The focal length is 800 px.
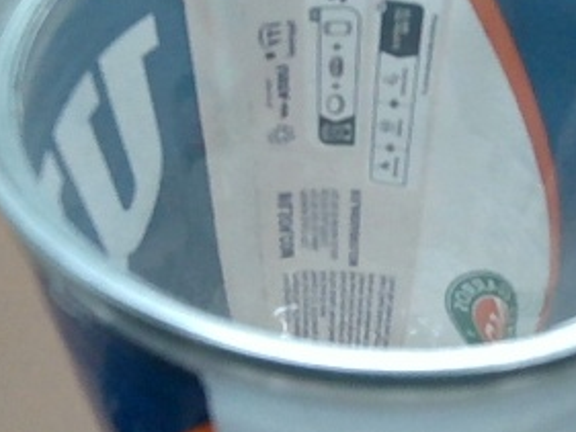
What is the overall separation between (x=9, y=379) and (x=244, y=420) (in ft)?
1.141

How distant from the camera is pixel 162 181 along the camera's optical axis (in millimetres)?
132

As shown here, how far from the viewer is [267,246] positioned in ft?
0.523

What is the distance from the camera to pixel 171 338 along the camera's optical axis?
69 mm

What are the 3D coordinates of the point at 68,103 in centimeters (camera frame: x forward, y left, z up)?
(10.9, 2.8, 1.5)

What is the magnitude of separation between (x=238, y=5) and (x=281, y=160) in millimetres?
32

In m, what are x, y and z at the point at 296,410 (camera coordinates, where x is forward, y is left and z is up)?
(0.069, -0.001, -0.017)

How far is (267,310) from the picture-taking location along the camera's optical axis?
17.4 cm

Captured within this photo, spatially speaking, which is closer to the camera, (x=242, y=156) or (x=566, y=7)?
(x=566, y=7)

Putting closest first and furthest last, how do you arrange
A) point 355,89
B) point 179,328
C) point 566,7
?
point 179,328, point 566,7, point 355,89

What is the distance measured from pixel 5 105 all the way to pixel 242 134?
5.8cm

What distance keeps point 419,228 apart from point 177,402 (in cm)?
8.6

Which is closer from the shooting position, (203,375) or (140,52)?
(203,375)

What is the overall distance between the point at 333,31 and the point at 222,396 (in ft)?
0.246

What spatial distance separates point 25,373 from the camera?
1.286 feet

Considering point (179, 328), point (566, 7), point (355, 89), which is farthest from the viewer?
point (355, 89)

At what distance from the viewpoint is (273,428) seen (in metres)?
0.072

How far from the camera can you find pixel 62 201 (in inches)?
4.26

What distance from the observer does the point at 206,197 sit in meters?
0.143

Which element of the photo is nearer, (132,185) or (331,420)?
(331,420)

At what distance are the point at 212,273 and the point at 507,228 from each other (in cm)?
5.6

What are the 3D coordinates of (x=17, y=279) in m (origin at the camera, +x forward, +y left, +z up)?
(0.404, 0.127, -0.030)

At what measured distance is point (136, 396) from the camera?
0.077 meters
